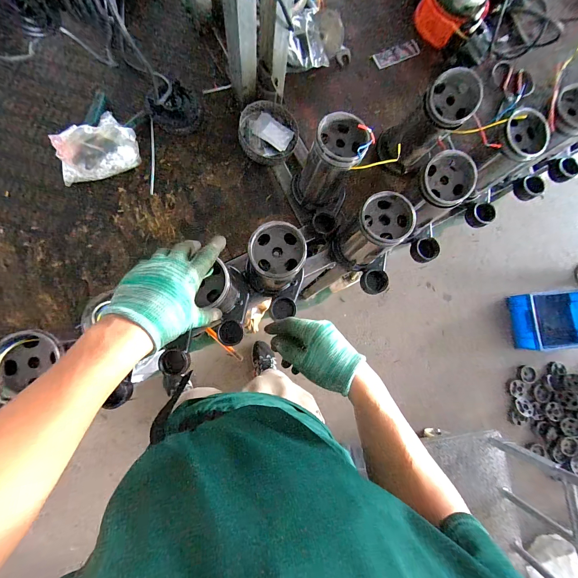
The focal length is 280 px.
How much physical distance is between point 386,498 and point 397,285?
1252 mm

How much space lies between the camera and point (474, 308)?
1450mm

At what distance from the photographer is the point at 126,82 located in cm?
61.7

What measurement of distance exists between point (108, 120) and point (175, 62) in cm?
21.1

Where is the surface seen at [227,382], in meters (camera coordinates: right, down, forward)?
(-0.298, 0.457, 1.355)

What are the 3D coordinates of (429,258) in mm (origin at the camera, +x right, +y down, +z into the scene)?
(313, -67, 623)

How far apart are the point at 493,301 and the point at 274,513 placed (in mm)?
1637

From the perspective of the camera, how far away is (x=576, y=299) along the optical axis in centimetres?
146.7

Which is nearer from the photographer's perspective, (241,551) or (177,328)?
(241,551)

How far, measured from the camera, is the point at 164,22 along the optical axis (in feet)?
2.130

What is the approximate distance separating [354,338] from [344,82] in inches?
42.65

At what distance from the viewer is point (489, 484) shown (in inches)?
48.27

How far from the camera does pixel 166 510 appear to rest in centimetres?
23.2

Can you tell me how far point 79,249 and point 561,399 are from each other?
6.929 feet

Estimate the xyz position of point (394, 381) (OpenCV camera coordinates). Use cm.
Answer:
(56.1, 48.9, 148.0)

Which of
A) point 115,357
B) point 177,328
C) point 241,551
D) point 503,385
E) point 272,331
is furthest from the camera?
point 503,385

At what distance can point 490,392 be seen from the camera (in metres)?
1.450

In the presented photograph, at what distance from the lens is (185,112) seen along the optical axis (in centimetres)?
62.1

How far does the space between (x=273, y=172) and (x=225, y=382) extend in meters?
1.053

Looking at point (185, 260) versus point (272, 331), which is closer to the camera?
point (185, 260)

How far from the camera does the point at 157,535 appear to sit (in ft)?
0.686

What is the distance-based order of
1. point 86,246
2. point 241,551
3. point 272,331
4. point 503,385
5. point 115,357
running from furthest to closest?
point 503,385, point 86,246, point 272,331, point 115,357, point 241,551
